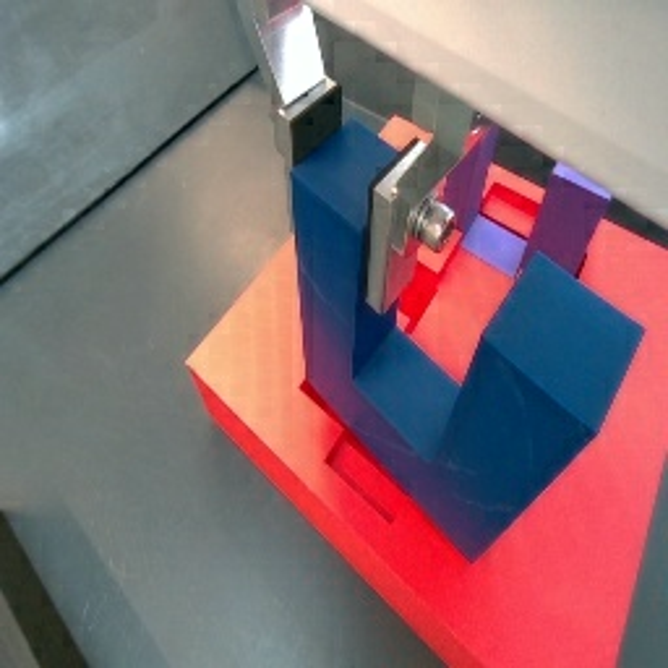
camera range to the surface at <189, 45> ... 44.0 centimetres
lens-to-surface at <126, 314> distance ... 32.8 centimetres
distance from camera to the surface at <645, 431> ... 20.6 centimetres
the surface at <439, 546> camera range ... 18.7 centimetres
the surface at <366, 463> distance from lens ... 21.8 centimetres
